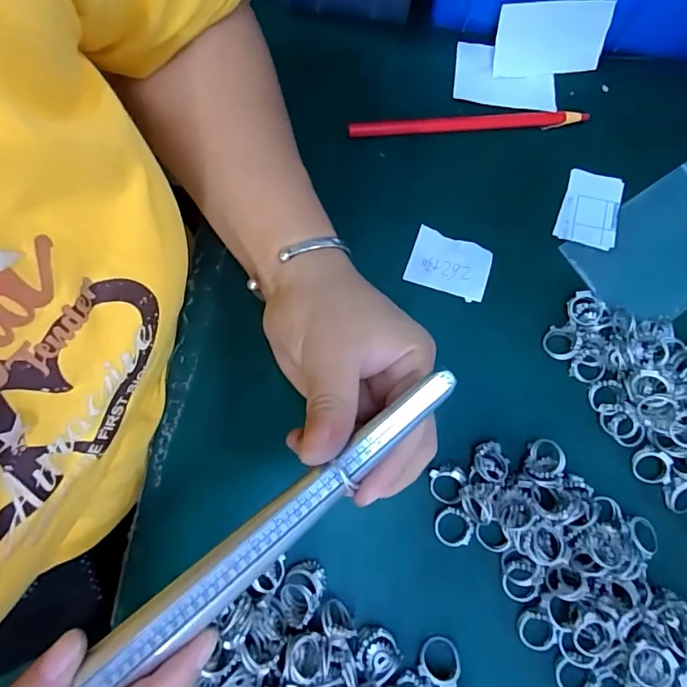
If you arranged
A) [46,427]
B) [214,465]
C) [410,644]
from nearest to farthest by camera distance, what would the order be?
1. [46,427]
2. [410,644]
3. [214,465]

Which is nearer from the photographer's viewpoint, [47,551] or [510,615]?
[47,551]

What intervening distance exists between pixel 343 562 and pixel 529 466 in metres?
0.123

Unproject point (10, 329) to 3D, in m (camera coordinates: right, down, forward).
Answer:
(-0.109, -0.005, 0.160)

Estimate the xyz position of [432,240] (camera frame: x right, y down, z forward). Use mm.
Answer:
(59, -70, 320)

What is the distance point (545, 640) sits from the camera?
290 mm

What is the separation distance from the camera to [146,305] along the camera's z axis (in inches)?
7.87

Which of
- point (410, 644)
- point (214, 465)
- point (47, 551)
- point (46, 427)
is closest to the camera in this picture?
point (46, 427)

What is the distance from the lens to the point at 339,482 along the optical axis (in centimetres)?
19.5

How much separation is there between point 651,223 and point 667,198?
0.96 inches

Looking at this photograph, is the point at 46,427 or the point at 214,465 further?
the point at 214,465

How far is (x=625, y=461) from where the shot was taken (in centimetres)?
30.6

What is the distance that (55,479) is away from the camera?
0.205 m

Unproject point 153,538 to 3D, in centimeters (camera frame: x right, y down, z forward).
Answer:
(-11.3, 11.4, 29.8)

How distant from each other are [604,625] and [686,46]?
1.247ft

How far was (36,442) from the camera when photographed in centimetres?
19.4

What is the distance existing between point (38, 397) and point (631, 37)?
1.372 ft

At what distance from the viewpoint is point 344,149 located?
1.081ft

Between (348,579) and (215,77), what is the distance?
0.284 meters

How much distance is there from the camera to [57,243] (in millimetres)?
158

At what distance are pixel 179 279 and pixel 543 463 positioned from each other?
23.4 centimetres

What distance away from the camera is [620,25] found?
316mm

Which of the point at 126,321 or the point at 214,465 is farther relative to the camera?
the point at 214,465
